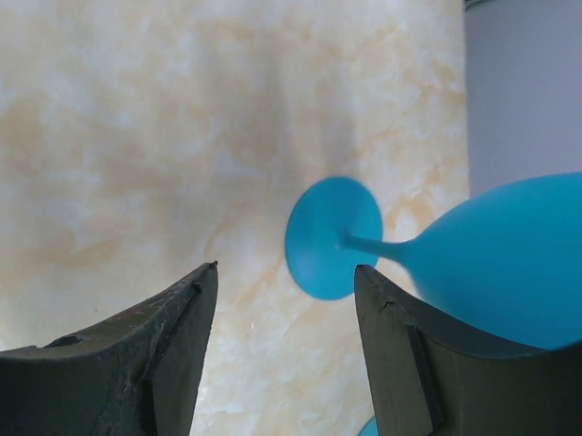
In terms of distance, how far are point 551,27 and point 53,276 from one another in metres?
0.364

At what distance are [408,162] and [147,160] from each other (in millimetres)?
172

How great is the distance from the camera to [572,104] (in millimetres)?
277

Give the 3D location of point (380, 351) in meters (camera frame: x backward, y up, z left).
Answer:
(-0.108, -0.039, -0.027)

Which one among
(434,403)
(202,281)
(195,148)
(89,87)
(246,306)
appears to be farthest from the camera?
(246,306)

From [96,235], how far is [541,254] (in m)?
0.163

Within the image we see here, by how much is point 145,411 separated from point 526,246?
11.3 cm

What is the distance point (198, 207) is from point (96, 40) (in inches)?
3.14

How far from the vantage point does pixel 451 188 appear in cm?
28.5

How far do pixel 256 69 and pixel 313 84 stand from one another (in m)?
0.035

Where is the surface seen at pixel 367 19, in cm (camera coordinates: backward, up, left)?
(-22.2, 12.1, -4.7)

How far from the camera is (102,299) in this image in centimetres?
15.8

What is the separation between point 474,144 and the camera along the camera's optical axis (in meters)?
0.346

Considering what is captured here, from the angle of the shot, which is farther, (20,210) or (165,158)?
(165,158)

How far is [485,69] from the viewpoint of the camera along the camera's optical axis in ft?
1.060

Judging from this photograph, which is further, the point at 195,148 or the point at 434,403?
the point at 195,148

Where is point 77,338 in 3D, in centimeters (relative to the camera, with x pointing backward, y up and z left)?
(-7.8, -2.6, 4.5)

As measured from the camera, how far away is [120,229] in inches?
6.25

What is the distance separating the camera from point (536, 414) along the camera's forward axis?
46 mm

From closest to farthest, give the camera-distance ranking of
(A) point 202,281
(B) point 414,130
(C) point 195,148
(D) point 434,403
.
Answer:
(D) point 434,403
(A) point 202,281
(C) point 195,148
(B) point 414,130

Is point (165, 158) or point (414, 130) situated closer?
point (165, 158)

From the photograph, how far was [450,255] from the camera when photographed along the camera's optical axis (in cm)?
13.5

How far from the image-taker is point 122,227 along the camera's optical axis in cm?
15.9
